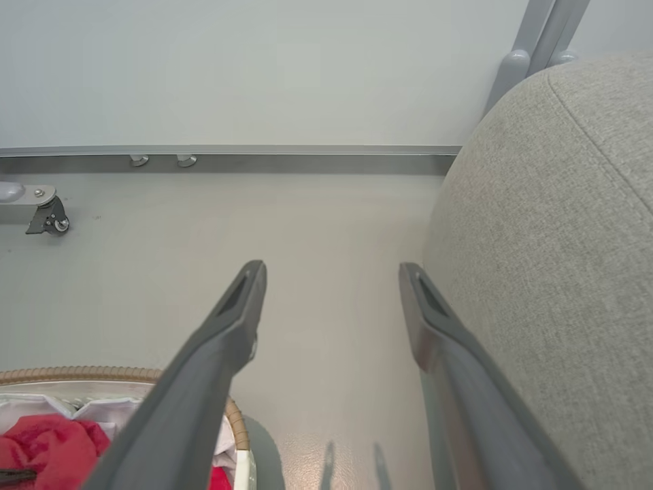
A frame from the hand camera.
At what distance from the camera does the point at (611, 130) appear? 0.175m
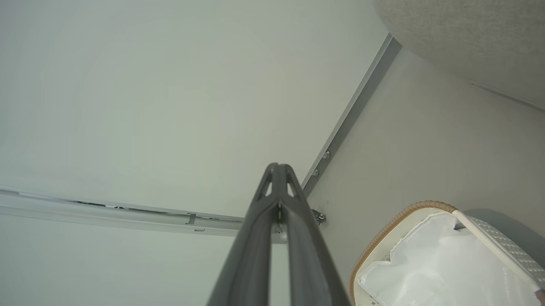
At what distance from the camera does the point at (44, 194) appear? 0.694m
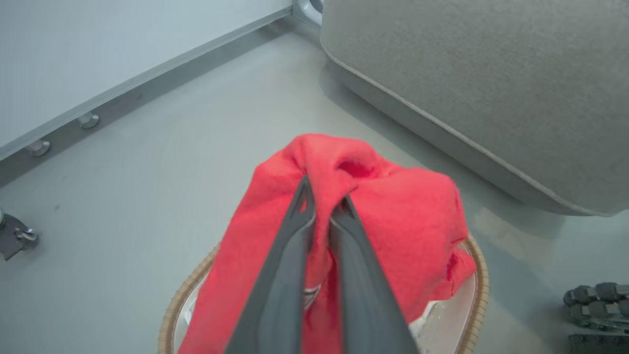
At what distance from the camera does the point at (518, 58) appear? 0.261m
